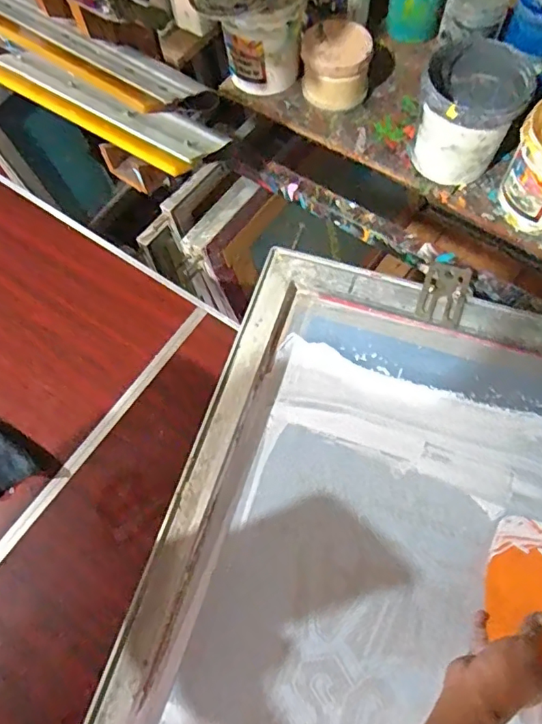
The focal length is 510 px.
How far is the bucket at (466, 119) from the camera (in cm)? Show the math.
Edges: (502, 42), (422, 176)
True size ≈ 20.3 cm
Size in pixels = √((502 − 422)² + (176 − 42)²) = 156 px
Depth = focal length × true size / size in pixels = 510 × 20.3 / 156 = 66.4 cm
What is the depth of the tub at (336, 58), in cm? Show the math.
Edges: (336, 17), (336, 111)
True size ≈ 13.5 cm
Size in pixels = 111 − 17 = 94 px
Depth = focal length × true size / size in pixels = 510 × 13.5 / 94 = 73.2 cm
